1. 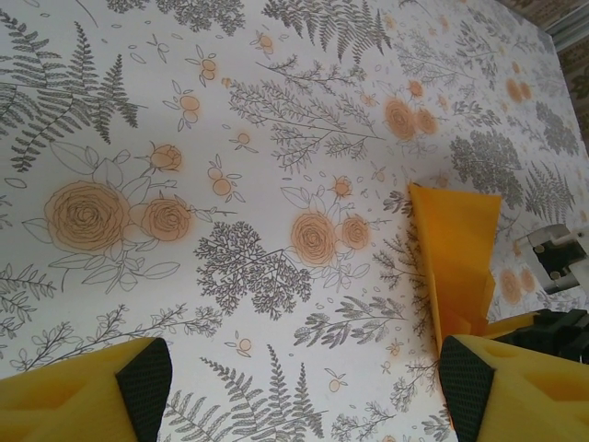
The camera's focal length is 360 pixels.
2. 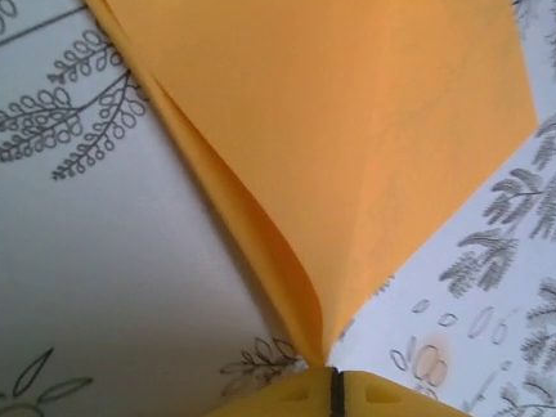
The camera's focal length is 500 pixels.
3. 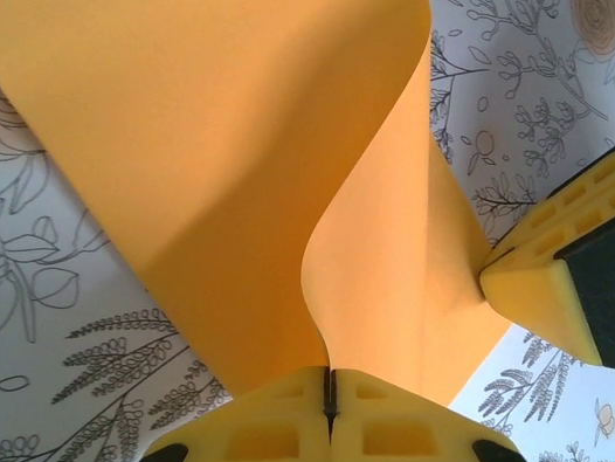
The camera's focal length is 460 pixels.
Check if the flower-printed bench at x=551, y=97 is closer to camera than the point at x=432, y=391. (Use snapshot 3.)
no
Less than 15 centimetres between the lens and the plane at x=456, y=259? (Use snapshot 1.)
no
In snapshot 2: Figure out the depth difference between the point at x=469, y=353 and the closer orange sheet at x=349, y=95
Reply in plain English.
The extra depth of the point at x=469, y=353 over the orange sheet at x=349, y=95 is 3.3 centimetres.
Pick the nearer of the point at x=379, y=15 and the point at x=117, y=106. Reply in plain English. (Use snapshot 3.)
Looking at the point at x=379, y=15 and the point at x=117, y=106, the camera sits closer to the point at x=117, y=106.
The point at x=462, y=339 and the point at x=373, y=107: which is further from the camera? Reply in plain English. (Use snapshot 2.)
Comparing how far the point at x=462, y=339 and the point at x=373, y=107 are from the camera, the farther is the point at x=462, y=339.
